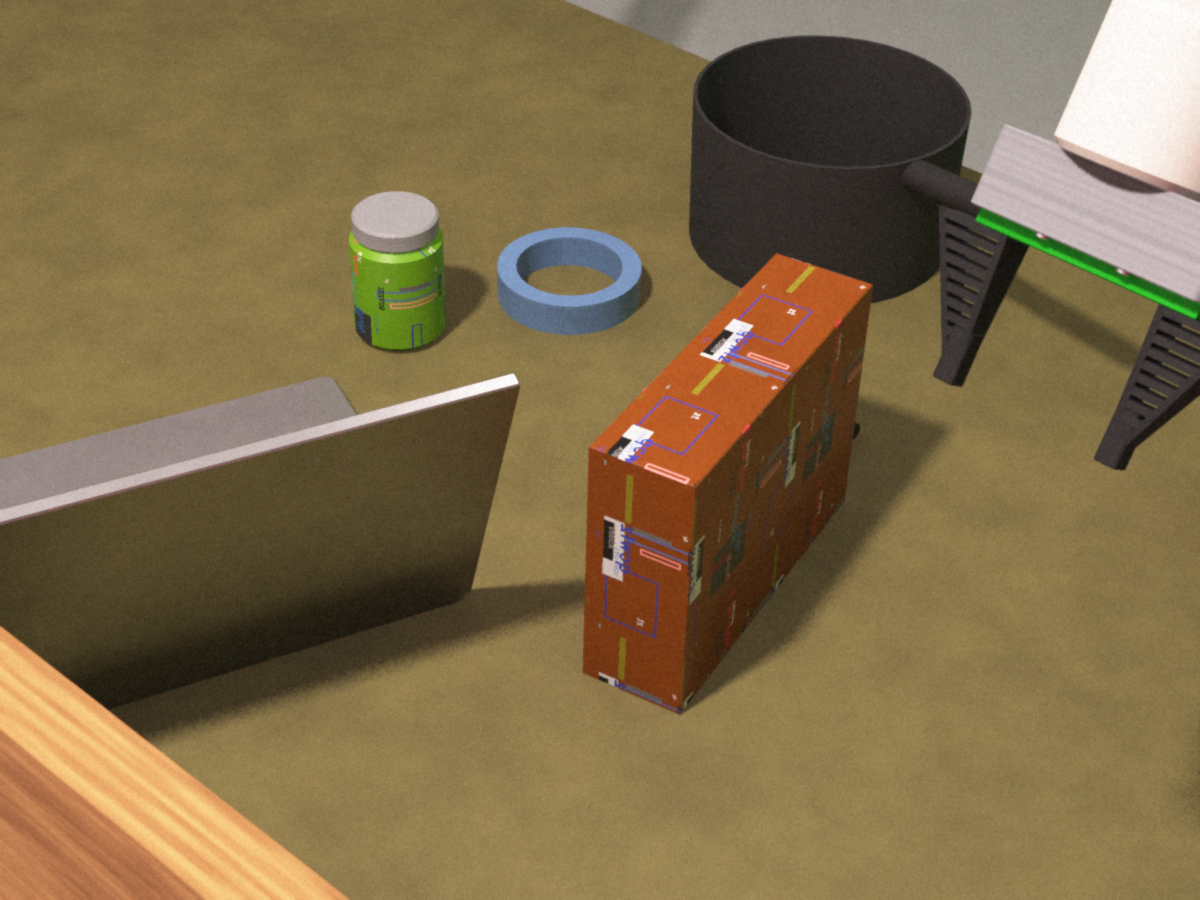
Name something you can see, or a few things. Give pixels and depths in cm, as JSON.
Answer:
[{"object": "box", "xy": [720, 479], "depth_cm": 102.4}, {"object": "jar", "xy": [397, 271], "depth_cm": 131.5}]

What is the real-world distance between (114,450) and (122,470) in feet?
0.071

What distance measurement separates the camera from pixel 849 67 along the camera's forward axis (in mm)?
1511

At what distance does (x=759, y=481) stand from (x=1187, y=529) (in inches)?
12.57

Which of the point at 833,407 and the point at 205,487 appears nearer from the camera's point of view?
the point at 205,487

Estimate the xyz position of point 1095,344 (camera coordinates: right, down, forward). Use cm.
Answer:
(34.8, -7.4, 139.0)

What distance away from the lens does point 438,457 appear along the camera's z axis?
3.327 feet

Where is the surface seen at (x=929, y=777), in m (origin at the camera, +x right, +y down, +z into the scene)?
(0.177, 0.176, 1.065)

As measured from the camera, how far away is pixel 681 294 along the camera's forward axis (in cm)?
142.7

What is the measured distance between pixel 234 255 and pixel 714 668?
0.539 metres

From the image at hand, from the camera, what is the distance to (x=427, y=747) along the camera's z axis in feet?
3.522

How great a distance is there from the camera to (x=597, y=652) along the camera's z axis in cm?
110.4

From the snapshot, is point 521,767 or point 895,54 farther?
point 895,54

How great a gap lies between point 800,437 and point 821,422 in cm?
3.1

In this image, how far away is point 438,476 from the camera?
1.031 m

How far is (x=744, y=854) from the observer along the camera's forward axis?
1.020 metres

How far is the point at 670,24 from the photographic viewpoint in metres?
3.278

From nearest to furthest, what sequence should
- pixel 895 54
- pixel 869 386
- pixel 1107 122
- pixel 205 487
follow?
pixel 1107 122 → pixel 205 487 → pixel 869 386 → pixel 895 54
